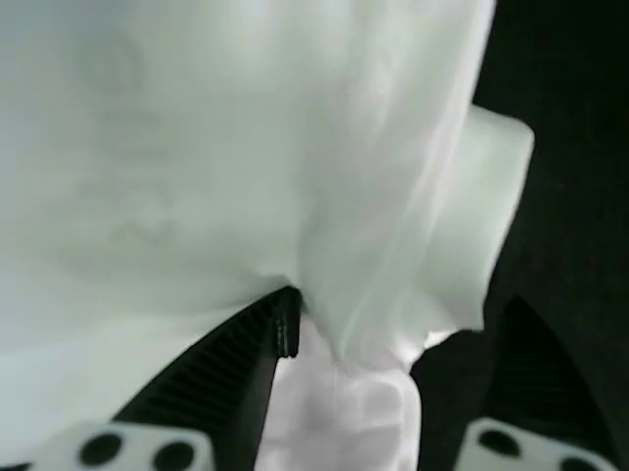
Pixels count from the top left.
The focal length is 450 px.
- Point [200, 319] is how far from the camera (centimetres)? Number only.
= 15.3
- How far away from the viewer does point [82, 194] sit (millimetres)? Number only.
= 134
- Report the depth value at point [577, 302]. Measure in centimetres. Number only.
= 13.0
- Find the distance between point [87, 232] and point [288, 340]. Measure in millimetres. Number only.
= 71
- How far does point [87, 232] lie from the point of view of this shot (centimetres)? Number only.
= 13.9
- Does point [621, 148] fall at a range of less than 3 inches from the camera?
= no
